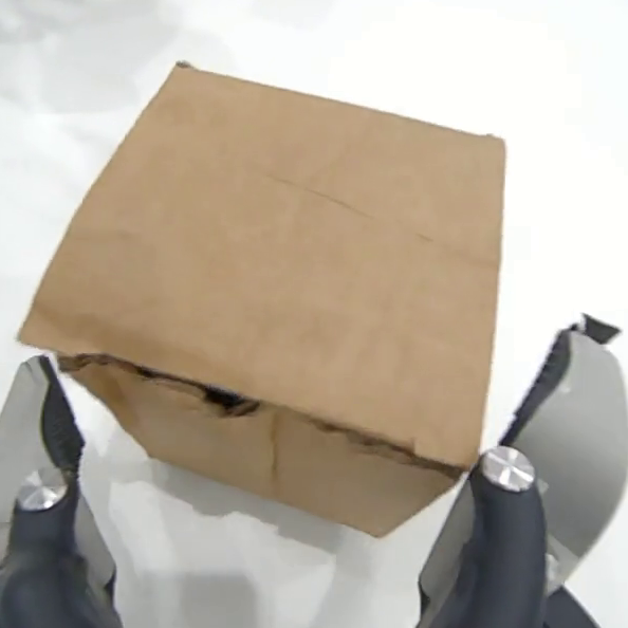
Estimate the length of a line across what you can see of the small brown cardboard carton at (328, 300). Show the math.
Actual size ~ 7.7 cm
Opposite edges: (76, 214), (489, 355)
Apparent size = sqrt((489 - 76)**2 + (355 - 214)**2) = 436 px
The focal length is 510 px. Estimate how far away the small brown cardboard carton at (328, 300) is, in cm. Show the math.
Depth = focal length * actual size / apparent size = 510 * 7.7 / 436 = 9.0 cm
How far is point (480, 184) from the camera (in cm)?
10.4
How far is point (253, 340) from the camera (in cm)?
8.2
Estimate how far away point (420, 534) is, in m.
0.17
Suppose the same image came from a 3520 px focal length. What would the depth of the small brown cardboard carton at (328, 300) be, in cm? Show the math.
Depth = focal length * actual size / apparent size = 3520 * 7.7 / 436 = 62.2 cm
